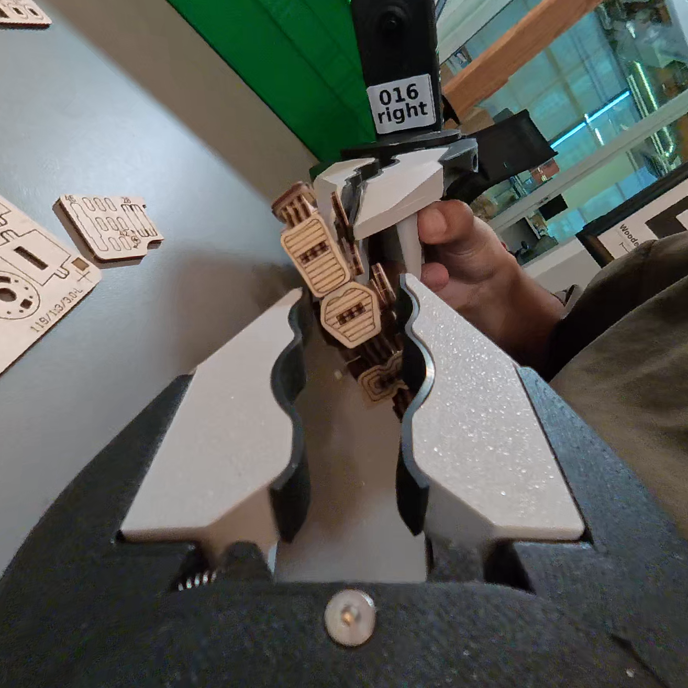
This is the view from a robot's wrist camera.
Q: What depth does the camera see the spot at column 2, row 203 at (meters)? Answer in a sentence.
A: Seen from the camera, the spot at column 2, row 203 lies at a depth of 0.137 m.
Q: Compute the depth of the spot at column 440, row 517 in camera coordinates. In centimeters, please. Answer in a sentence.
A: The spot at column 440, row 517 lies at roughly 7.1 cm from the camera.
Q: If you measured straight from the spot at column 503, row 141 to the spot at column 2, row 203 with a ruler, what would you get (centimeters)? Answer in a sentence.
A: distance from the spot at column 503, row 141 to the spot at column 2, row 203 is roughly 249.8 cm
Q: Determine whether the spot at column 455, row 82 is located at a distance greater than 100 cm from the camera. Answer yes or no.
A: Yes.
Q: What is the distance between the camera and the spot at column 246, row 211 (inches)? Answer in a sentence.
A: Seen from the camera, the spot at column 246, row 211 lies at a depth of 10.0 in.
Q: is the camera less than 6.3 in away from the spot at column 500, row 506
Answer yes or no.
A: Yes.
